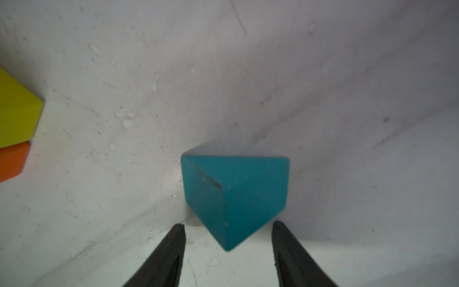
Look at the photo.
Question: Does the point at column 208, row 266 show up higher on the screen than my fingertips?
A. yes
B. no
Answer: B

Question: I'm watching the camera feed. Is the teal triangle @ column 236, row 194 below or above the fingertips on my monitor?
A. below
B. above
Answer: B

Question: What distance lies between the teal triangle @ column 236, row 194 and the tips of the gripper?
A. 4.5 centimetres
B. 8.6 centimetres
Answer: A

